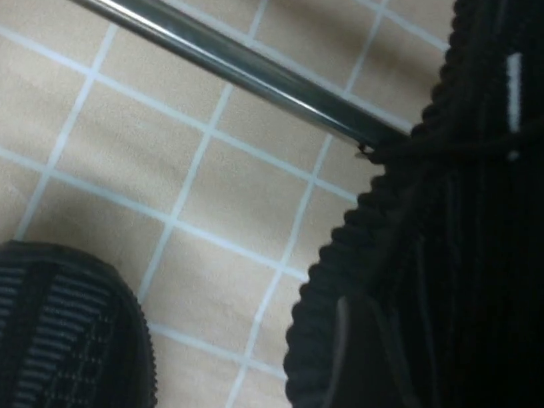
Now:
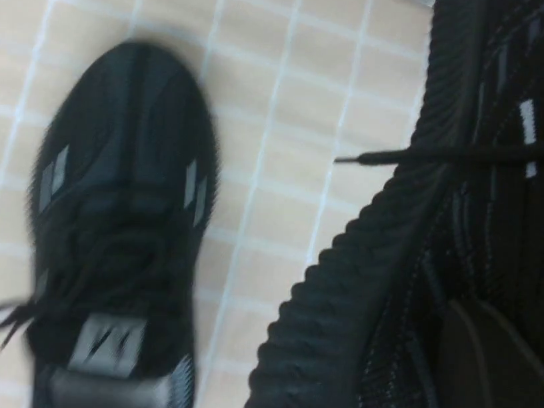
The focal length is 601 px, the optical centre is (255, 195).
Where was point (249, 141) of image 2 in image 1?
[214, 376]
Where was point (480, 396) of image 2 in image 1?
on the gripper
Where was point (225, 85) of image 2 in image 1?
[189, 285]
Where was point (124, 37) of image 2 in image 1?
[29, 196]
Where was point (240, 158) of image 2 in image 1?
[197, 404]
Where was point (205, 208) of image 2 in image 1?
out of view
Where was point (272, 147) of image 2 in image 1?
[250, 386]
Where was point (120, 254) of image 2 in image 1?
out of view
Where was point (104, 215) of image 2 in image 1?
out of view
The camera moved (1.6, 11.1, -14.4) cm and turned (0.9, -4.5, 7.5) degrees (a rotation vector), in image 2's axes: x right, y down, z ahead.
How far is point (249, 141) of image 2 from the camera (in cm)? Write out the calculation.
In image 1: (214, 376)
Lens distortion: small
Corrected for the turn = (214, 376) rotated by (-0.9, 4.5, -7.5) degrees = (286, 387)
Disparity in y = 387 - 141 = 246 px
Pixels from centre = 387 - 195 = 192 px
Depth = (focal length · move down - pixels from centre · move ahead) / disparity = (601 · 11.1 - 192 · (-14.4)) / 246 = (6671.1 - (-2764.8)) / 246 = 9435.9 / 246 = 38.4 cm
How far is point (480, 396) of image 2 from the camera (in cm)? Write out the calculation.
In image 1: it moves with the camera, so can't triangulate
Depth by eye ≈ 8.8 cm
